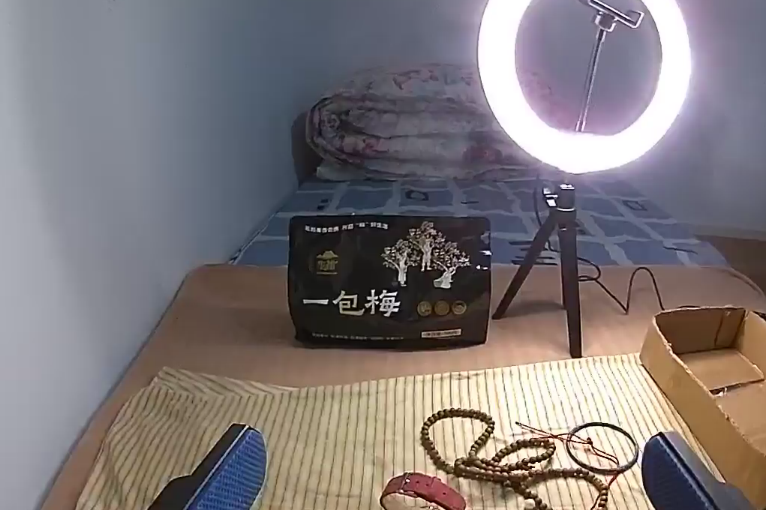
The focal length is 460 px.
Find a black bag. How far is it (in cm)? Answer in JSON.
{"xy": [371, 279], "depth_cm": 51.4}
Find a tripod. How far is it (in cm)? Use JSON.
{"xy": [559, 198], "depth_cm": 50.4}
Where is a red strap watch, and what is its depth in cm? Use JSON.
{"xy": [421, 502], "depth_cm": 32.3}
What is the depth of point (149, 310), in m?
0.531
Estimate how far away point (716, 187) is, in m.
1.796
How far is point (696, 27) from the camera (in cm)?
144.9
